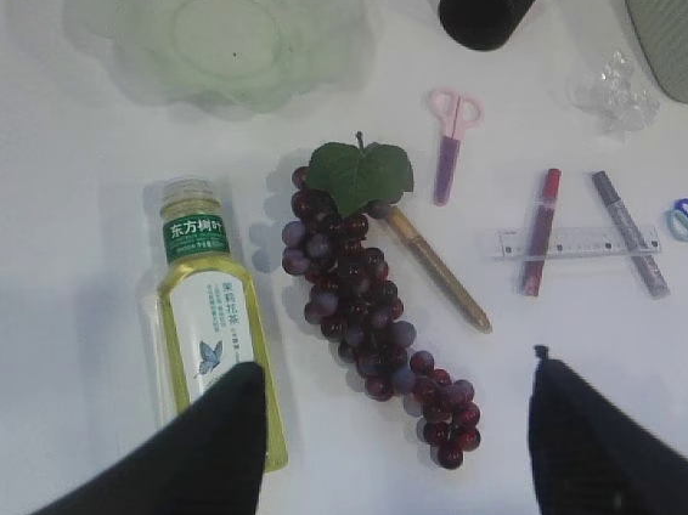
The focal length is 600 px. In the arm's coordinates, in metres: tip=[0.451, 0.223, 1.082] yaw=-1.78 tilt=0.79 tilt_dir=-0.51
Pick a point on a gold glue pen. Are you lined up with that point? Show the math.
Gold glue pen: at (396, 220)
Where the gripper would land, going straight down: (252, 460)
Error right in the picture ~ 0.097 m
Error up in the picture ~ 0.186 m
Picture right, in the arm's axes = (cos(yaw), sin(yaw)) = (cos(-1.78), sin(-1.78)) = (-0.208, -0.978)
Picture up, in the arm's axes = (-sin(yaw), cos(yaw)) = (0.978, -0.208)
Move = error right * picture right + error up * picture up = 0.097 * (-0.208, -0.978) + 0.186 * (0.978, -0.208) = (0.162, -0.134) m
Target = tip + move = (0.451, 0.223) + (0.162, -0.134) = (0.613, 0.089) m
Length of the move = sqrt(0.162**2 + (-0.134)**2) = 0.210 m
Lined up (within 0.02 m)? 0.210 >= 0.02, so no
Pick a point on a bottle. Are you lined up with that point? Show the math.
Bottle: at (210, 313)
Where the gripper would land, going straight down: (252, 460)
Error right in the picture ~ -0.039 m
Error up in the picture ~ 0.082 m
Picture right, in the arm's axes = (cos(yaw), sin(yaw)) = (cos(-1.78), sin(-1.78)) = (-0.208, -0.978)
Picture up, in the arm's axes = (-sin(yaw), cos(yaw)) = (0.978, -0.208)
Move = error right * picture right + error up * picture up = -0.039 * (-0.208, -0.978) + 0.082 * (0.978, -0.208) = (0.088, 0.021) m
Target = tip + move = (0.451, 0.223) + (0.088, 0.021) = (0.539, 0.244) m
Length of the move = sqrt(0.088**2 + 0.021**2) = 0.090 m
Lined up (within 0.02 m)? 0.090 >= 0.02, so no
